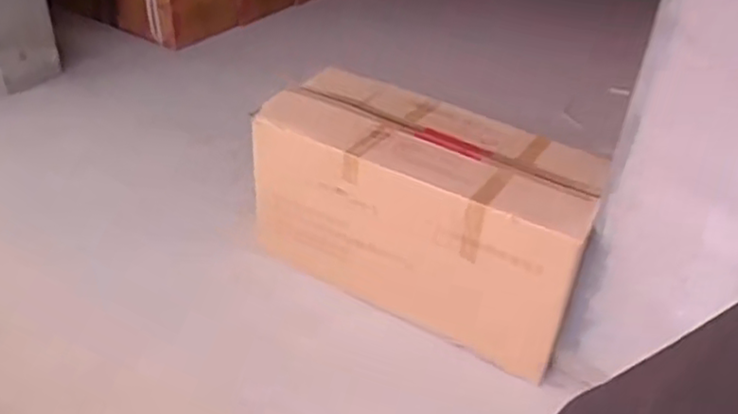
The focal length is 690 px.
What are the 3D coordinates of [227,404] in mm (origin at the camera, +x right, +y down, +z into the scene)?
(-341, 476, 1674)

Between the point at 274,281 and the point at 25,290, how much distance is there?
0.670 metres

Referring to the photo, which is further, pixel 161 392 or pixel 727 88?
pixel 161 392

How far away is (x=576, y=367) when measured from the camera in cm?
171.8

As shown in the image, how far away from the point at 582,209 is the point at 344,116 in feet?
2.082

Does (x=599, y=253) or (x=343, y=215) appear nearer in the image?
(x=599, y=253)

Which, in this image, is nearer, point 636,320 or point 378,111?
point 636,320

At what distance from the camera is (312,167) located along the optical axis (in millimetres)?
1762

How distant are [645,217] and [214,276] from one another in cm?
113.9

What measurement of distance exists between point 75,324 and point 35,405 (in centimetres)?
24.3

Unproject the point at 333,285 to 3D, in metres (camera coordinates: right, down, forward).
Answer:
(-0.100, 0.223, 1.957)

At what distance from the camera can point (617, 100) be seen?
2.784m

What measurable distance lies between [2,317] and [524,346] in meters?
1.343

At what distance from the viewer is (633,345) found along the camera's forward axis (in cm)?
162.8

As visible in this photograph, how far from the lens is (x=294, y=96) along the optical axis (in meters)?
1.816

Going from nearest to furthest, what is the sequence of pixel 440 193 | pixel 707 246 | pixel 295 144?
1. pixel 707 246
2. pixel 440 193
3. pixel 295 144

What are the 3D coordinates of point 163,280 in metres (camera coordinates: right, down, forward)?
(-0.562, 0.200, 1.895)

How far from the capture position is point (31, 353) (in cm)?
169.1

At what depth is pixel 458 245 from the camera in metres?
1.646

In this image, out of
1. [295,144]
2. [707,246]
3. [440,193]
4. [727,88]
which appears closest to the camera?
[727,88]

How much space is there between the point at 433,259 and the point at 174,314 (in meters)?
0.730

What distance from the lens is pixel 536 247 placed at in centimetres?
155.0

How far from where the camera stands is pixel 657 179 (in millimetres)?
1339
